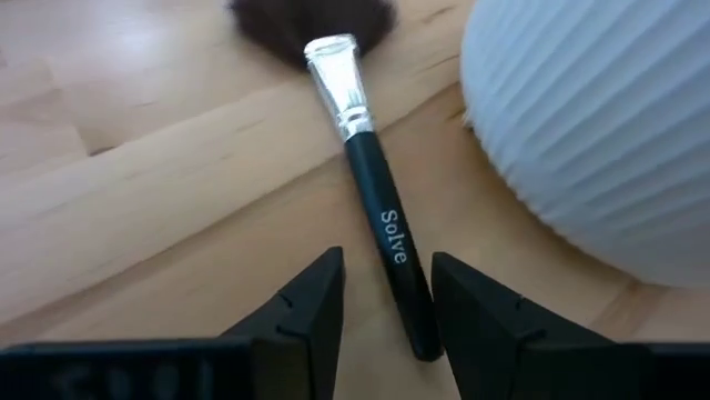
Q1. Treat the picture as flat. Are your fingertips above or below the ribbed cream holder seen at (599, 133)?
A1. below

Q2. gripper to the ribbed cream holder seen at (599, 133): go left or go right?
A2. right

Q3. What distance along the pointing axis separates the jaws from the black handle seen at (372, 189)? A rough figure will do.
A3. roughly 1 centimeter

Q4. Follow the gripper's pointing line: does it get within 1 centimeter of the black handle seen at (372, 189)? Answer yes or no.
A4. no

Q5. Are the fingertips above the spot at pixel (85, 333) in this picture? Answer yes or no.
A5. yes

